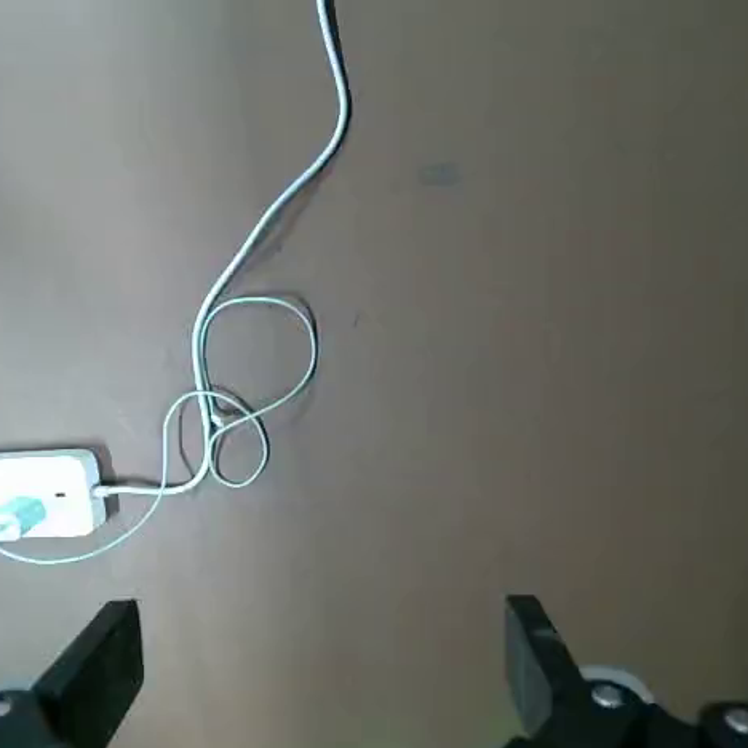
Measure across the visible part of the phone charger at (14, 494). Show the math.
Actual size: about 8.6 cm
Edge pixels: (13, 453), (17, 538)
Apparent size = sqrt((17 - 13)^2 + (538 - 453)^2) = 85 px
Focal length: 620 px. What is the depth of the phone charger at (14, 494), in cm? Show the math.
Depth = focal length * actual size / apparent size = 620 * 8.6 / 85 = 62.7 cm
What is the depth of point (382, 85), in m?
0.549
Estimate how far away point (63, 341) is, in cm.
63.2
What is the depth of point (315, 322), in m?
0.600
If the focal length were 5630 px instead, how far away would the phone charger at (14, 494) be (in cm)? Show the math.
Depth = focal length * actual size / apparent size = 5630 * 8.6 / 85 = 569.6 cm
